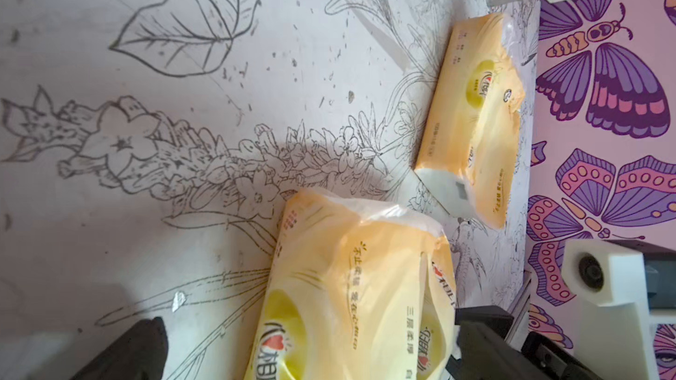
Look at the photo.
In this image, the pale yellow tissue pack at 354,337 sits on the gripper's right.
